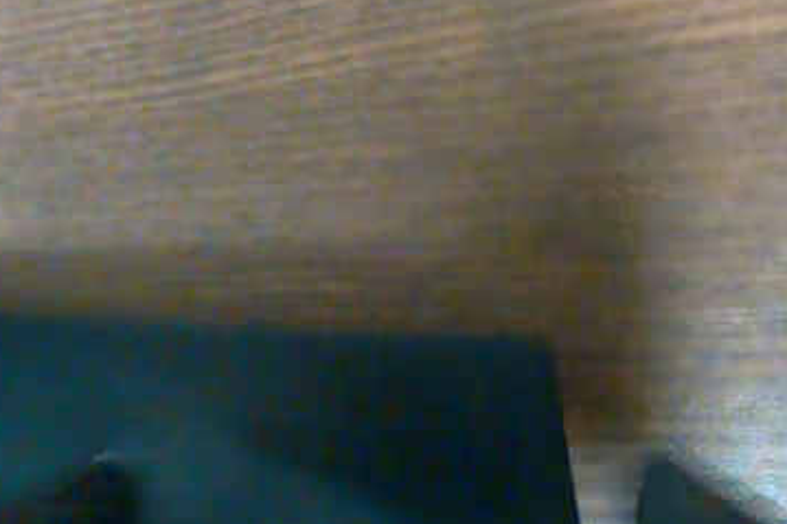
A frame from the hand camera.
Relative to the gripper, how far over to the left or right is the dark garment at (347, 459) (inches)? Reply in plain English.
About 0.2in to the left, I think.
What's the depth to the dark garment at (347, 459) (inches)? Reply in plain English.
About 4.8in.
